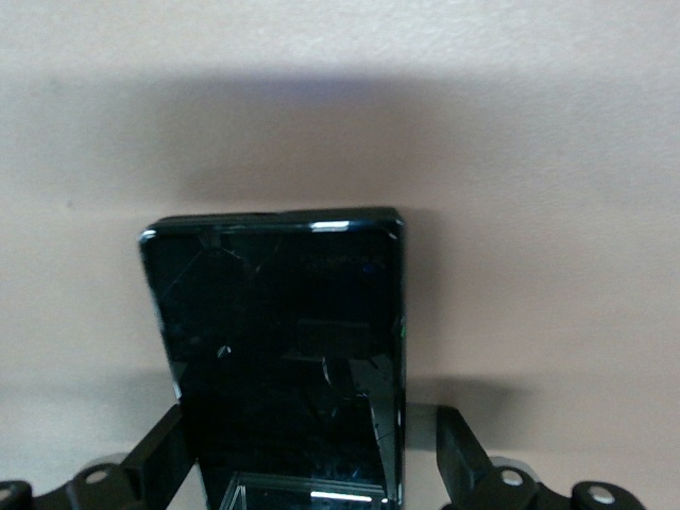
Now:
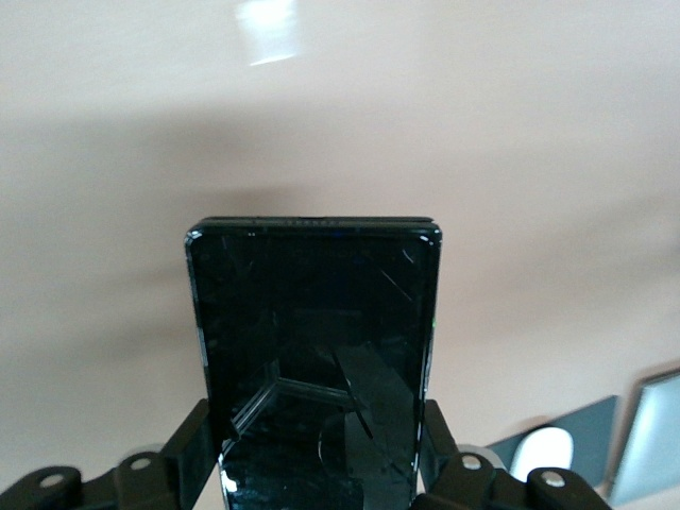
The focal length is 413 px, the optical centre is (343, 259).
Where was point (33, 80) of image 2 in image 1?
out of view
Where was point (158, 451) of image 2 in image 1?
on the gripper
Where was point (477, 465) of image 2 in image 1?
on the gripper
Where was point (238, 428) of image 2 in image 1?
moved
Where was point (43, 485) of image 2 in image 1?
on the gripper
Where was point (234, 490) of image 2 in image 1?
moved
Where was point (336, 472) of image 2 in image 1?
moved
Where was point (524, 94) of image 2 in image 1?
out of view
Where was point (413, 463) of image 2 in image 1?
moved
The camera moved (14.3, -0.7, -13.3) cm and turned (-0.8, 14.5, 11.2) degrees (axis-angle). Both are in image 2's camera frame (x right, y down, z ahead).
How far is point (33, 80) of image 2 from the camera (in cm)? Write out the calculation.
Match in image 1: out of view, so can't triangulate
Depth ≈ 20.4 cm
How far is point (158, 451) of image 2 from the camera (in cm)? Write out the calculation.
Match in image 1: it moves with the camera, so can't triangulate
Depth ≈ 12.1 cm
